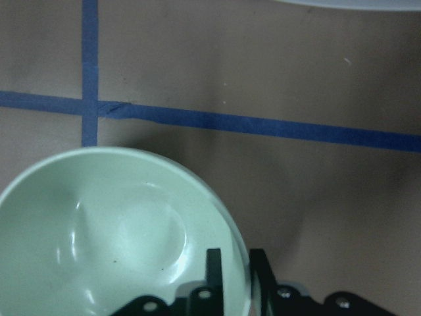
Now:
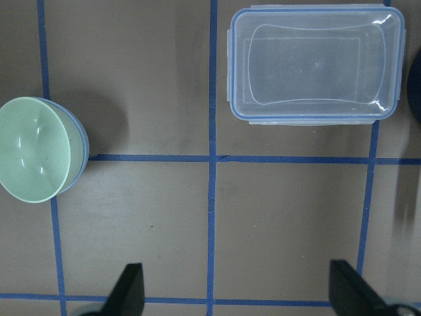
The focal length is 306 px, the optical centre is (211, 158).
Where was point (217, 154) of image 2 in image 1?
[100, 97]
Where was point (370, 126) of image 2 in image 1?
out of view
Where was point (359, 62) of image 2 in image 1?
out of view
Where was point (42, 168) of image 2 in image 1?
out of view
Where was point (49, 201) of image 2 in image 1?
out of view
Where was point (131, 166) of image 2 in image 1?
out of view
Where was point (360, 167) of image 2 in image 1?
out of view
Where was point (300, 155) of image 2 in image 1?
[303, 118]
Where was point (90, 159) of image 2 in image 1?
out of view
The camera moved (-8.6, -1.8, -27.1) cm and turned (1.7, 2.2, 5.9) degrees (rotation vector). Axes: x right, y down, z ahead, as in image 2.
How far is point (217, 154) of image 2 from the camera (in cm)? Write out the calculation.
Same point in image 1: (100, 97)
Lens distortion: small
Without the rotation = (100, 97) rotated by (-1.7, -2.2, -5.9) degrees = (82, 118)
Parallax in x = 82 - 217 = -135 px
Pixels from centre = 82 - 211 = -129 px
Depth = (focal length × move right - pixels from centre × move ahead) / parallax = (306 × (-8.6) - (-129) × (-27.1)) / (-135) = (-2631.6 - 3495.9) / (-135) = -6127.5 / (-135) = 45.4 cm
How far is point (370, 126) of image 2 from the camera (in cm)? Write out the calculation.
Same point in image 1: out of view, so can't triangulate
Depth ≈ 44.4 cm
